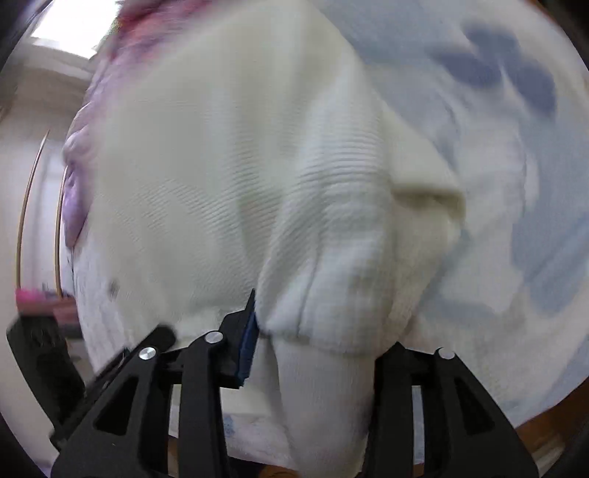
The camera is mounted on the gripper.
* **depth at the point at (x=147, y=276):** 149 mm
* **the point at (x=176, y=235) depth value:** 136 mm
* **the point at (x=487, y=276) rearward offset from the point at (x=193, y=380):** 55 mm
* **nearer to lens (the point at (x=229, y=349) / the point at (x=434, y=123)):** The point at (x=229, y=349)
* **the point at (x=445, y=263) depth:** 122 mm
* **the point at (x=487, y=276) → the point at (x=176, y=235) length:** 212 mm
* **the point at (x=147, y=276) → the point at (x=445, y=263) length:** 213 mm
